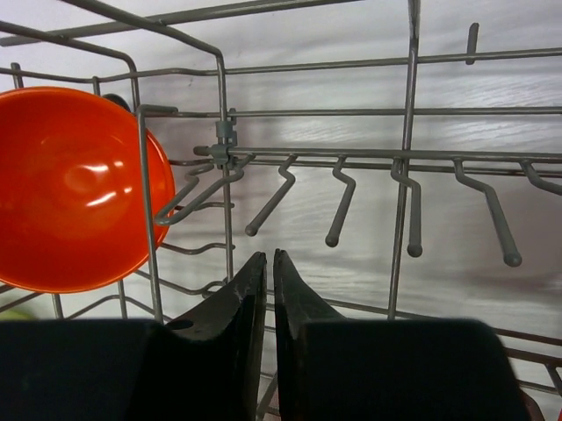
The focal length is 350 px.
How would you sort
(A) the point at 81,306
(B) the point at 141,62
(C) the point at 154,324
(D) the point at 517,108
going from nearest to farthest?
1. (C) the point at 154,324
2. (D) the point at 517,108
3. (B) the point at 141,62
4. (A) the point at 81,306

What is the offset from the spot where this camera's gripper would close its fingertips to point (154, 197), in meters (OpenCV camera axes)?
(-0.072, -0.028, 0.059)

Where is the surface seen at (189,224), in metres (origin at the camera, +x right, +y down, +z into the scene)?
(-0.078, 0.009, 0.289)

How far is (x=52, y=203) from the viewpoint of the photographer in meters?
0.216

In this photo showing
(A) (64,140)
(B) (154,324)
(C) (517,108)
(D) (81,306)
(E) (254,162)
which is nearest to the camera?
(B) (154,324)

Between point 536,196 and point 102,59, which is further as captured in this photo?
point 102,59

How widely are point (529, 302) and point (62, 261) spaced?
11.11 inches

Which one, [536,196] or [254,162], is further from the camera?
[254,162]

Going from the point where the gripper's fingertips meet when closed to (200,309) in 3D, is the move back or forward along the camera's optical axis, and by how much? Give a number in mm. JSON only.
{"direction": "back", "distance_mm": 63}

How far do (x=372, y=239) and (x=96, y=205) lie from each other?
182 millimetres

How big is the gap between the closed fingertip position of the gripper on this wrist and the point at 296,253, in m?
0.108

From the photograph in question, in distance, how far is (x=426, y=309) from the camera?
0.227 m

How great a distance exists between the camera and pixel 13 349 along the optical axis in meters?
0.033

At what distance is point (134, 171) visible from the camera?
0.707 ft

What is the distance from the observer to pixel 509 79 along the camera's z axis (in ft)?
0.603

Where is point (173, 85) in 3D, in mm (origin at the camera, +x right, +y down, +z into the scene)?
(-84, -98, 265)

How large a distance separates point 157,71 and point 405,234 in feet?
0.662

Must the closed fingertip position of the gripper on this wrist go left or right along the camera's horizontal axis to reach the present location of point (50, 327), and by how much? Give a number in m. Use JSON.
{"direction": "left", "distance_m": 0.018}

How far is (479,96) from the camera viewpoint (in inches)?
7.51

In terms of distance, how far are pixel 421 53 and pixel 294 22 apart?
8.2cm

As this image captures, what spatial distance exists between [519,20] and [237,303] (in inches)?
7.86

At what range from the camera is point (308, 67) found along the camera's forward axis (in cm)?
21.5

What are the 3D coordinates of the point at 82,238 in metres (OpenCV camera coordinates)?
(-0.128, 0.016, 0.220)

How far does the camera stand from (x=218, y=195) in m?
0.272

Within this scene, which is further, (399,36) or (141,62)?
(141,62)

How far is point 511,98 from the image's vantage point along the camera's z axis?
0.186 m

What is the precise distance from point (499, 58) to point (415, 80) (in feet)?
0.135
